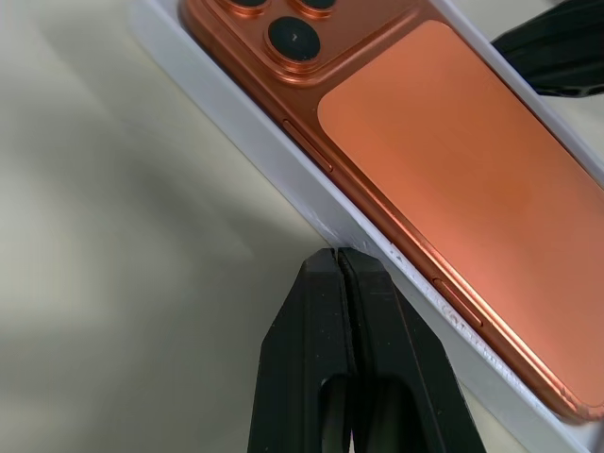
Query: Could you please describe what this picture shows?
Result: A black gripper is at the edge of a white box with an orange phone, or a picture of one, on its face, against a pale surface.
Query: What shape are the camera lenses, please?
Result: Round
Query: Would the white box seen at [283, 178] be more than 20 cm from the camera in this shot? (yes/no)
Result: No.
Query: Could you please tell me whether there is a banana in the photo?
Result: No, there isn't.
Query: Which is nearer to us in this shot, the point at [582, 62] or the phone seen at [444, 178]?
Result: The phone seen at [444, 178] is the nearer one.
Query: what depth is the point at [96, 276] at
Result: 8.8 cm or so.
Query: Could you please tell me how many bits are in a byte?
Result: Eight bits
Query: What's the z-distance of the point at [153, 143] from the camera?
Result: Around 10.2 cm.
